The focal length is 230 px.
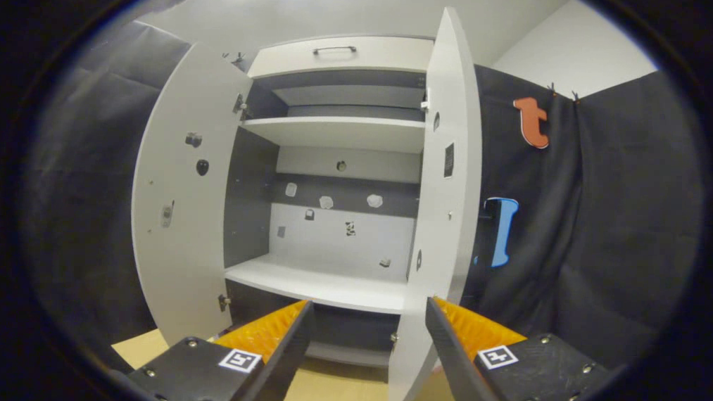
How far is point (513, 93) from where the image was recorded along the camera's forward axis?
71.9cm

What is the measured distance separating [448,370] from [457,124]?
0.24m

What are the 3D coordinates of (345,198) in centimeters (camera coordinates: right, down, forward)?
(-3.6, -0.9, 72.6)

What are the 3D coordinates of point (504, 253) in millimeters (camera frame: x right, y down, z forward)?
(593, 238, 744)

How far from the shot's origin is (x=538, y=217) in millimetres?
720

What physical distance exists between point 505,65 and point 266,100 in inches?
86.37

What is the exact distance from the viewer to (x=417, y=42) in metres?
0.44

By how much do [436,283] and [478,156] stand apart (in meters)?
0.16

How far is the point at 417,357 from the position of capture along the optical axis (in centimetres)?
20.6

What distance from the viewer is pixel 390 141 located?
1.890 ft

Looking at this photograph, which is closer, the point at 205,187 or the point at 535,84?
the point at 205,187

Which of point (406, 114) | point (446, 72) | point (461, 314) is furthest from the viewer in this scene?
point (406, 114)

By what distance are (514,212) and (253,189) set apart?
94.7 cm

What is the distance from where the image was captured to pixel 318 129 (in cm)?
53.4

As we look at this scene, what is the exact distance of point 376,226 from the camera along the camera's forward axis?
0.71 metres

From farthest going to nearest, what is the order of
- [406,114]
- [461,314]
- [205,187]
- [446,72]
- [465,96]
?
[406,114] > [205,187] > [446,72] > [465,96] > [461,314]

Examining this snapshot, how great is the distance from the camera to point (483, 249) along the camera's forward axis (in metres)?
0.76

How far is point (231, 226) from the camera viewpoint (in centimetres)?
53.8

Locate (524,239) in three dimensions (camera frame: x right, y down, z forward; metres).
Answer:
(0.692, 0.176, 0.729)

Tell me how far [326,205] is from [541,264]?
0.96 metres

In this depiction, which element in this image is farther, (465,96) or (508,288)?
(508,288)

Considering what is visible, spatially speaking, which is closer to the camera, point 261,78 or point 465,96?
point 465,96

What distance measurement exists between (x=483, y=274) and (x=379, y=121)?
2.499 feet
